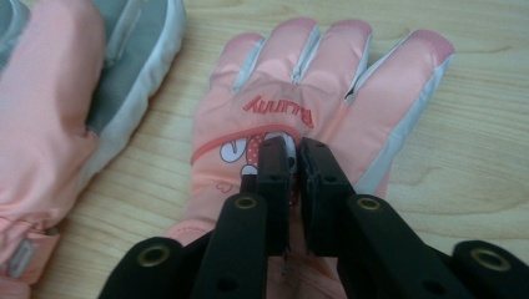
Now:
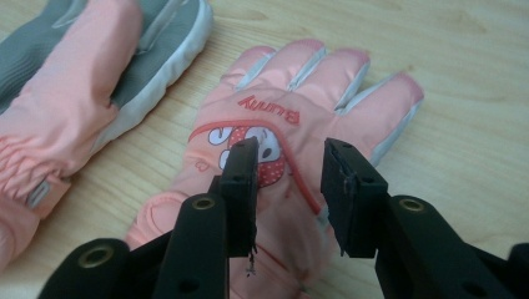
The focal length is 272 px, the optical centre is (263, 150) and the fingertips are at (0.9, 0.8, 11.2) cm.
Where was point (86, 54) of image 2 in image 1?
[44, 77]
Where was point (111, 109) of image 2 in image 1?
[89, 136]
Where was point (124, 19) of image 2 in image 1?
[81, 25]
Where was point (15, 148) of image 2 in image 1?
out of view
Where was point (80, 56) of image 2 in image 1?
[37, 81]
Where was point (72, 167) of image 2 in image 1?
[57, 215]
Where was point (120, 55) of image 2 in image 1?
[86, 71]
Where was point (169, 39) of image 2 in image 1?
[139, 42]
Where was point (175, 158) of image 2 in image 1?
[176, 178]
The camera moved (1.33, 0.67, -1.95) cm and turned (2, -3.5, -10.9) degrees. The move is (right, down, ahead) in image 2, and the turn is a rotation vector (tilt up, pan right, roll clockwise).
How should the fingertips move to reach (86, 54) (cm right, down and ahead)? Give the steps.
In image 1: (44, 77)
Lens distortion: small
With the camera's turn undone = (44, 77) rotated by (-2, 3.5, 10.9) degrees = (88, 54)
Disparity in x = 88 - 86 = 2 px, too small to triangulate
Depth ≈ 13.3 cm
Right of the camera = (x - centre x) · depth / focal length = (86 - 263) · 13.3 / 272 = -8.7 cm
Down from the camera = (y - centre y) · depth / focal length = (54 - 150) · 13.3 / 272 = -4.7 cm
From the fingertips = (right, down, depth) - fingertips = (-8.7, -4.7, 13.3) - (0.9, 0.8, 11.2) = (-9.6, -5.5, 2.1) cm
Would the fingertips close on that exact spot? no
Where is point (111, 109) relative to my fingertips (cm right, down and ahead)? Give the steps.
In image 1: (89, 136)
Lens distortion: small
With the camera's turn undone = (89, 136) rotated by (-2, 3.5, 10.9) degrees = (117, 116)
Disparity in y = 116 - 109 = 7 px, too small to triangulate
Depth ≈ 14.2 cm
Right of the camera = (x - centre x) · depth / focal length = (111 - 263) · 14.2 / 272 = -7.9 cm
Down from the camera = (y - centre y) · depth / focal length = (109 - 150) · 14.2 / 272 = -2.1 cm
From the fingertips = (right, down, depth) - fingertips = (-7.9, -2.1, 14.2) - (0.9, 0.8, 11.2) = (-8.8, -2.9, 3.0) cm
Would the fingertips close on that exact spot? no
